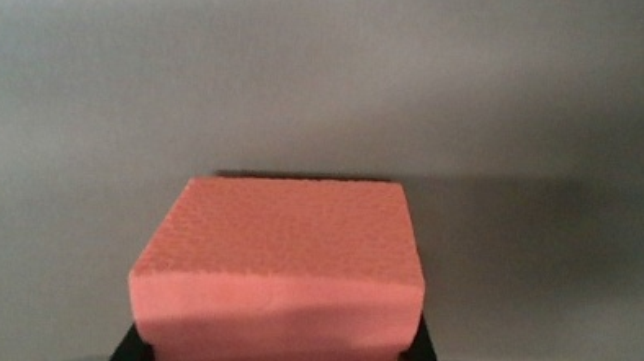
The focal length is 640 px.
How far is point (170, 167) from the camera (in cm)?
18.0
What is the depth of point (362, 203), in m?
0.160
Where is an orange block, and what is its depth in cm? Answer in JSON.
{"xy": [277, 289], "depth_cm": 12.3}
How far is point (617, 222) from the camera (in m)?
0.178
